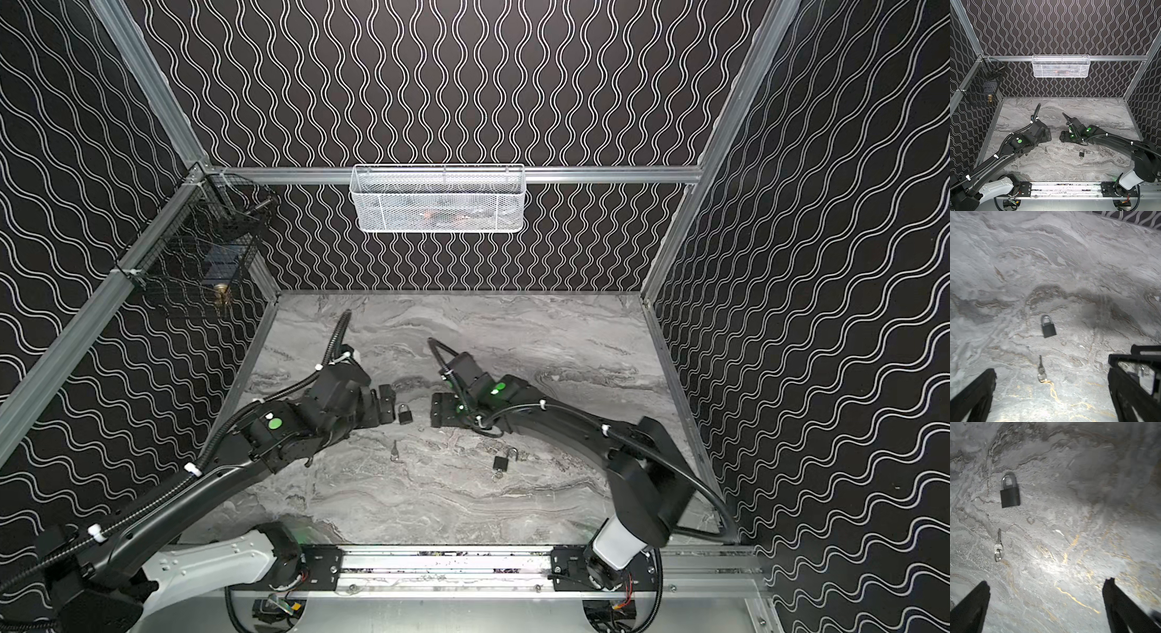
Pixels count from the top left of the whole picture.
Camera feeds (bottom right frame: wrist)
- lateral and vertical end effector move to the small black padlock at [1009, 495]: left: 2 inches / up: 0 inches
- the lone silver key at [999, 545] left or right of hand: left
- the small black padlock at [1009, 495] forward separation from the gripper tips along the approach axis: 6 inches
